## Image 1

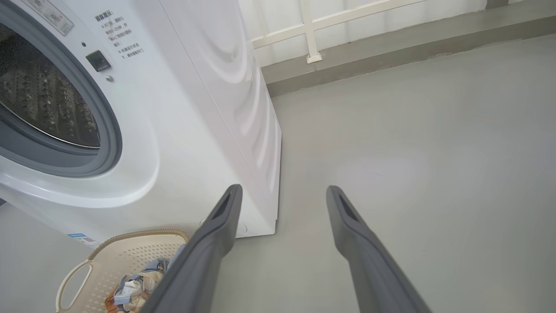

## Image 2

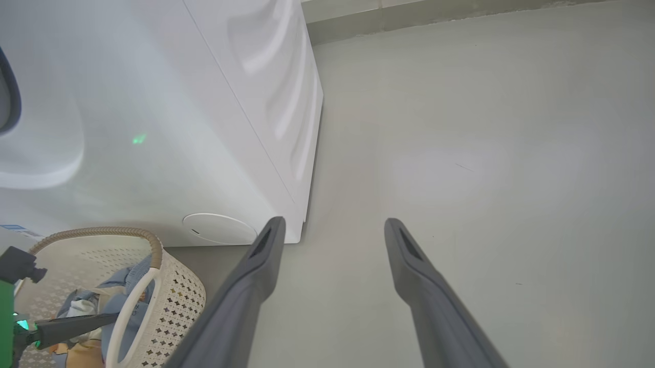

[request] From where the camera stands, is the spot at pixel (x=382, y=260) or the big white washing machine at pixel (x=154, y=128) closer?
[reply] The big white washing machine at pixel (x=154, y=128).
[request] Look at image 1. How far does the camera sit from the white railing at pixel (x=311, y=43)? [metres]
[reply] I'd estimate 0.890 meters.
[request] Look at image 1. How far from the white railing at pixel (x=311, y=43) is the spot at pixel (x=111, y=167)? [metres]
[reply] Just about 0.839 meters.
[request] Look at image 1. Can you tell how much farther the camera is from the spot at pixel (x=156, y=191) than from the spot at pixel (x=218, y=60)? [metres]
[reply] Around 0.055 meters deeper.
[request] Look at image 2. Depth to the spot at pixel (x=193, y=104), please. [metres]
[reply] Depth: 0.184 meters.
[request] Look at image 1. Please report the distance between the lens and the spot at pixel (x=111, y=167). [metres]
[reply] Estimated at 0.381 meters.
